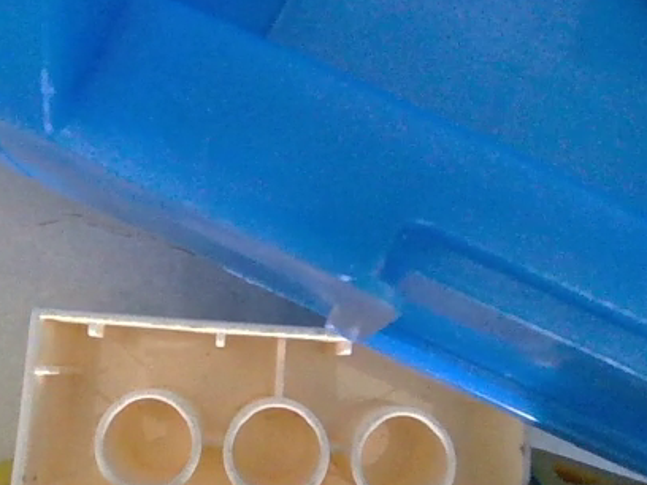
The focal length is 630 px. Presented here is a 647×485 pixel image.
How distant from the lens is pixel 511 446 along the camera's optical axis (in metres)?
0.077

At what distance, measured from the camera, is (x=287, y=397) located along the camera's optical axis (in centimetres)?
7.6

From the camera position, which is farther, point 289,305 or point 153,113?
point 289,305

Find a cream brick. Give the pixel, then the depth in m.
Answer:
[268,450], 0.074 m

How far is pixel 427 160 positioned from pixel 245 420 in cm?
4.0

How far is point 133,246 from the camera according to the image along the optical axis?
99 millimetres

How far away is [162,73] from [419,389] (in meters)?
0.051

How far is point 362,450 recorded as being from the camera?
7.5cm

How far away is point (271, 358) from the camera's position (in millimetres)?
77

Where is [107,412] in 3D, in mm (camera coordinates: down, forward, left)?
(20, 71, 26)

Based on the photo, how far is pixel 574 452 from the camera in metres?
0.103

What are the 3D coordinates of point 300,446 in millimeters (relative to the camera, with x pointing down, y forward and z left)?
(25, 75, 3)

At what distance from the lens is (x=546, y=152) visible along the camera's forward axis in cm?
10.7

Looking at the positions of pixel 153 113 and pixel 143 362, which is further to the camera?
pixel 143 362

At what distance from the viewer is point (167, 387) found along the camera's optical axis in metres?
0.076

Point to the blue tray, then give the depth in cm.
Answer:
(284, 78), 4.7 cm

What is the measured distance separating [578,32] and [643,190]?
0.030 meters

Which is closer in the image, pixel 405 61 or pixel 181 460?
pixel 181 460

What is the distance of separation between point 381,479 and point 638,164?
7.0cm
